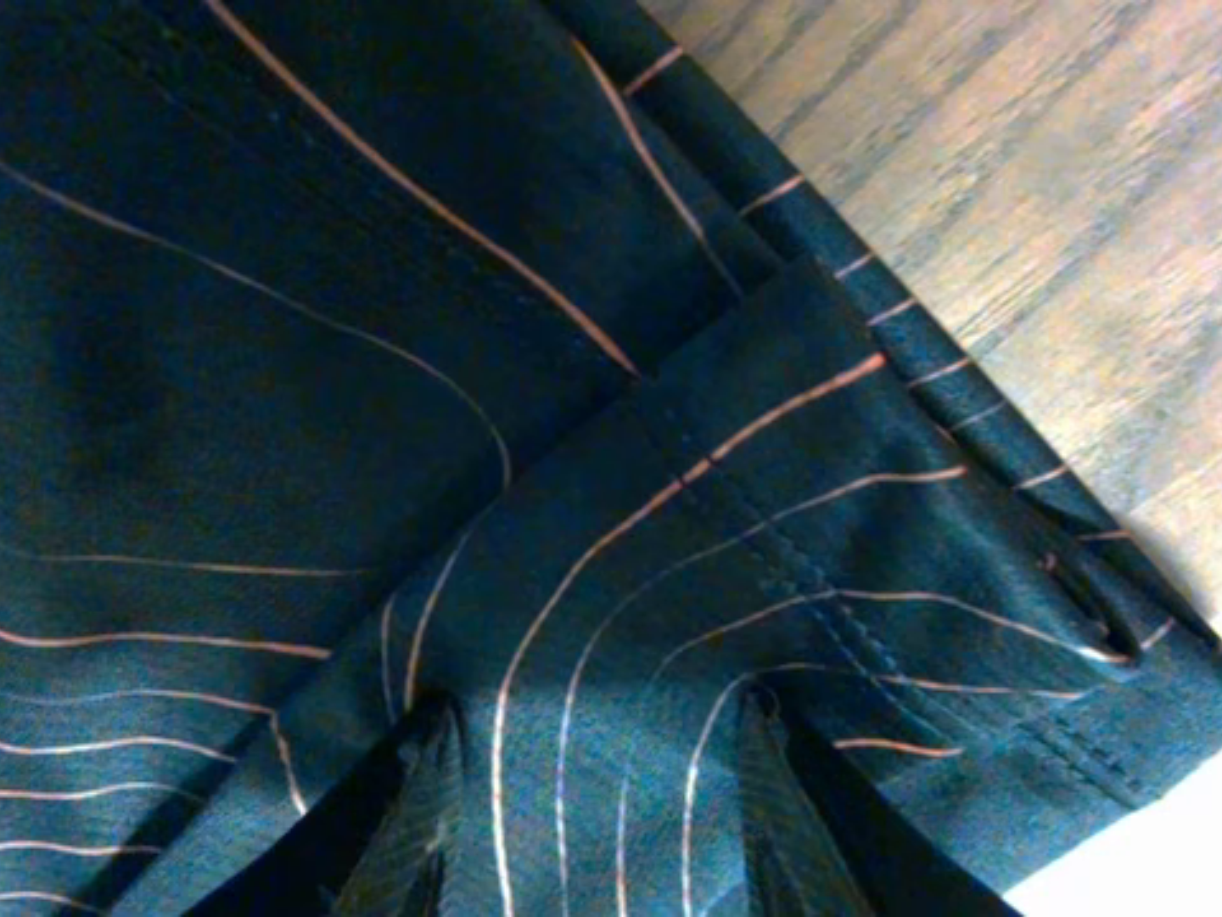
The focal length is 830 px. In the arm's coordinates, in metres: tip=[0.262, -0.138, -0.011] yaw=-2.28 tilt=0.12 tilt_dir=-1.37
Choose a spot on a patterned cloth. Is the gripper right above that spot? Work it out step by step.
Patterned cloth: at (372, 385)
Where the gripper would land: (588, 725)
Offset right in the picture ≈ -0.022 m
Offset up in the picture ≈ 0.043 m
Picture right, in the arm's axes = (cos(yaw), sin(yaw)) = (cos(-2.28), sin(-2.28)) = (-0.651, -0.759)
Picture up, in the arm's axes = (-sin(yaw), cos(yaw)) = (0.759, -0.651)
Move = offset right * picture right + offset up * picture up = -0.022 * (-0.651, -0.759) + 0.043 * (0.759, -0.651) = (0.047, -0.011) m
Goal = tip + move = (0.262, -0.138) + (0.047, -0.011) = (0.309, -0.149) m
Distance to move = sqrt(0.047^2 + (-0.011)^2) = 0.048 m
Lined up (within 0.02 m)? 0.048 >= 0.02, so no
